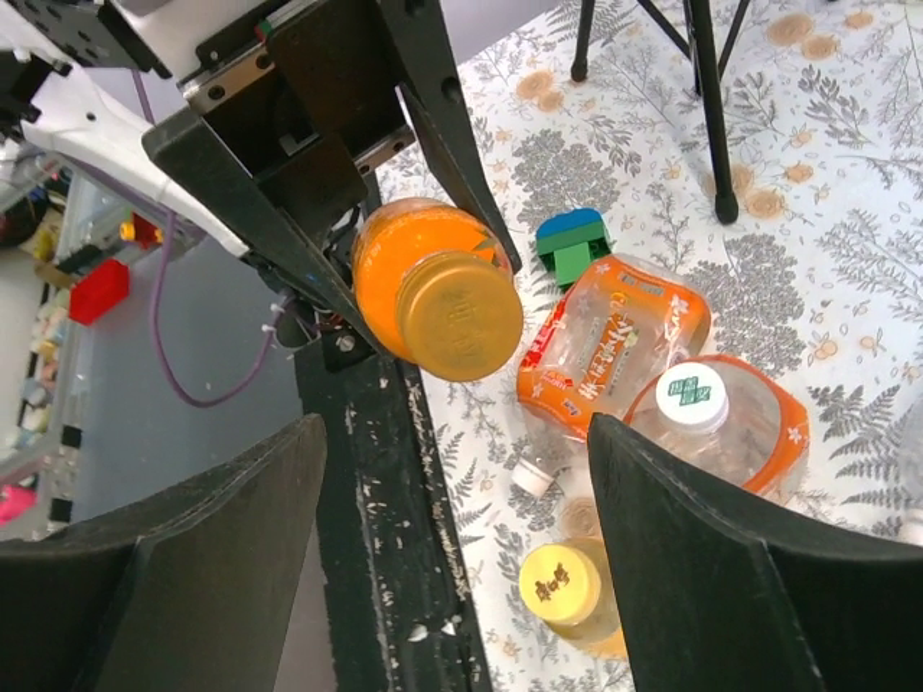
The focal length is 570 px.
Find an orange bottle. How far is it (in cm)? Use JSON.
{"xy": [437, 299], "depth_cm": 17.4}
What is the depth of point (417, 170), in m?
0.70
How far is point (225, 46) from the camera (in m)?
0.19
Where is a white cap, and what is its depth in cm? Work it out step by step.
Position in the image: (690, 395)
Endpoints: (655, 397), (727, 397)
Apparent size = 727 - 655 = 72 px
True size ≈ 3.0 cm
Depth = focal length × true size / apparent size = 570 × 3.0 / 72 = 23.8 cm
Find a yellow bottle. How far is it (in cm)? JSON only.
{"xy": [566, 577], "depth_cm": 22.3}
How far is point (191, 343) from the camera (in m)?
0.77
